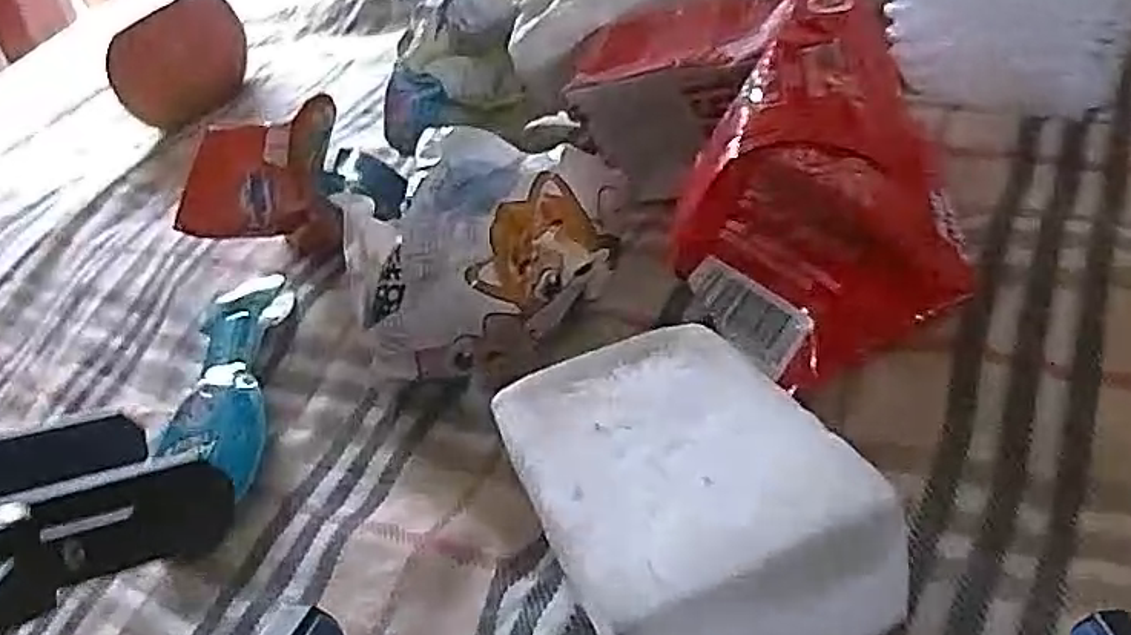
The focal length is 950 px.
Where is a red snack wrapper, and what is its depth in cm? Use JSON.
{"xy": [817, 244], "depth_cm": 19.3}
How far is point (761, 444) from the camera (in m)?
0.152
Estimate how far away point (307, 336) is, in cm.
27.4
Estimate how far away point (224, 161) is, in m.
0.295
